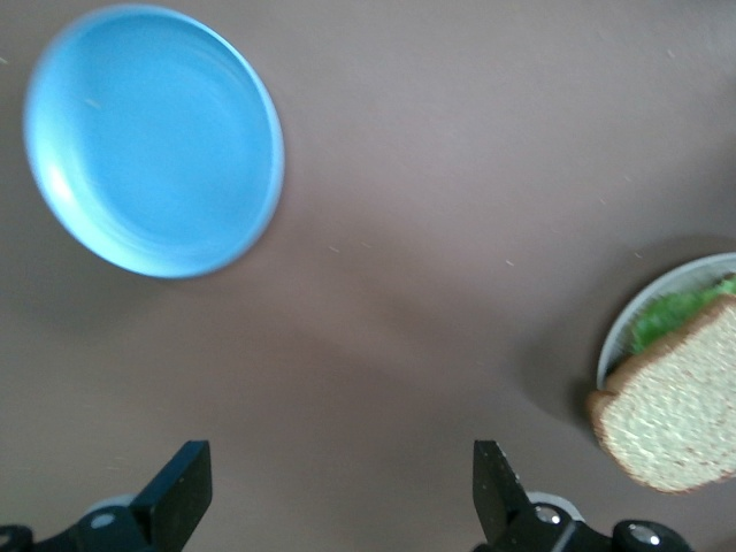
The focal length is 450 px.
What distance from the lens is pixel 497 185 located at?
357mm

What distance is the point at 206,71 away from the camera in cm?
33.7

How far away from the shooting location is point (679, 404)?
1.164 feet

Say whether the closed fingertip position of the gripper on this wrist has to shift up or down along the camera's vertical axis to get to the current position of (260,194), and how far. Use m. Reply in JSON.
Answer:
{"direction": "up", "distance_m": 0.129}

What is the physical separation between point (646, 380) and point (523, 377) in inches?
3.75

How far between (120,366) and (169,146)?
0.211 metres

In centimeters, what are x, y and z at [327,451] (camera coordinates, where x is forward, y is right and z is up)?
(42.6, -4.3, -16.4)

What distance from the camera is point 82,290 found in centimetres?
39.9

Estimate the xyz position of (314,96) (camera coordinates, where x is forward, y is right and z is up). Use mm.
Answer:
(348, -45, 144)

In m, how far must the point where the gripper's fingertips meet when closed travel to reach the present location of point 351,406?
0.254

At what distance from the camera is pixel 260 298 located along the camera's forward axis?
391 mm

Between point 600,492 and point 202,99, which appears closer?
point 202,99

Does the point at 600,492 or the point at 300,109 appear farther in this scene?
the point at 600,492

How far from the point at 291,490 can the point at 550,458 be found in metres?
0.251

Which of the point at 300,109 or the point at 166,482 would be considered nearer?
the point at 166,482

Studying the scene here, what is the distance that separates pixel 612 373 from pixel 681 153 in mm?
185

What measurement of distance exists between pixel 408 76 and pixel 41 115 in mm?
286

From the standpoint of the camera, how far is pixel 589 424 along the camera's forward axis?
40.4 cm

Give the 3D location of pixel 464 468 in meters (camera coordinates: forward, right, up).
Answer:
(0.422, 0.088, -0.179)

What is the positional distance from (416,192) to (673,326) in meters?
0.233

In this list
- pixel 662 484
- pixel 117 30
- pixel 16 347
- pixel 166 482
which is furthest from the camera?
pixel 16 347

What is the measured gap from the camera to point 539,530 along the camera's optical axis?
98 mm

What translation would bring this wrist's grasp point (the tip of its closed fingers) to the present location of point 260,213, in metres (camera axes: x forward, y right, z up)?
(0.184, -0.077, 0.115)

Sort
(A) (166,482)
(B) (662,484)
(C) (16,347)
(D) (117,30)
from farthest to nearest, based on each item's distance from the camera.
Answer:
(C) (16,347) > (B) (662,484) > (D) (117,30) > (A) (166,482)

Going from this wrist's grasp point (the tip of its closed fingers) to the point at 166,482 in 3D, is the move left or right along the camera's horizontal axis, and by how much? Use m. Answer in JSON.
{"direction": "left", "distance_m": 0.046}

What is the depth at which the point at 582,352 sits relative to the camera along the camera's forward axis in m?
0.388

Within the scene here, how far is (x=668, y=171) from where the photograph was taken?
0.347 meters
